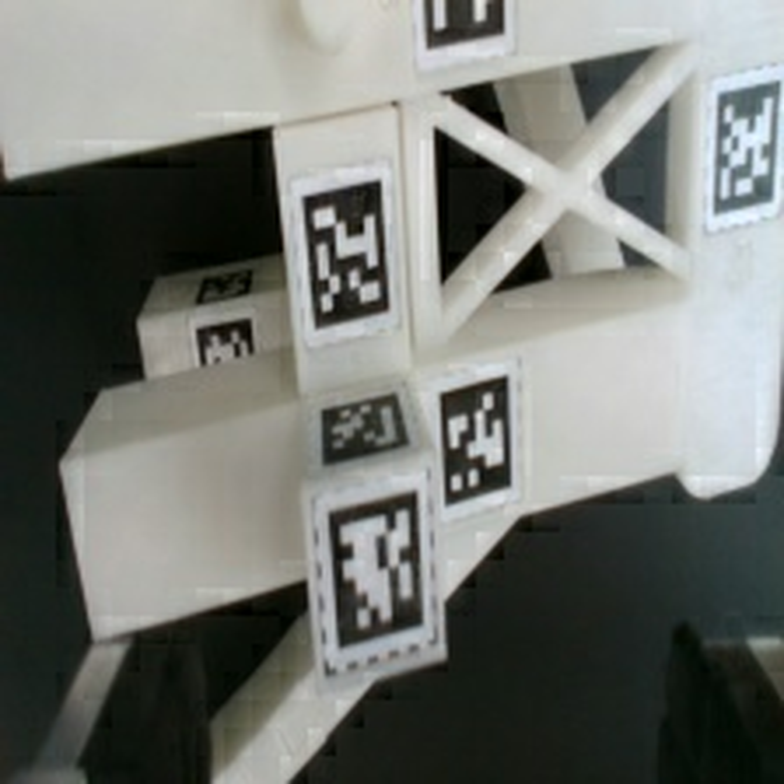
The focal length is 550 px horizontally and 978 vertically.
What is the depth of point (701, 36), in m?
0.149
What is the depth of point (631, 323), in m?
0.156
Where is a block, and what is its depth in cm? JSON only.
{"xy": [376, 600], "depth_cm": 12.5}
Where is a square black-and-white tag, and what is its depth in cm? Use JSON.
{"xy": [743, 127], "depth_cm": 15.8}
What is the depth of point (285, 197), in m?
0.137
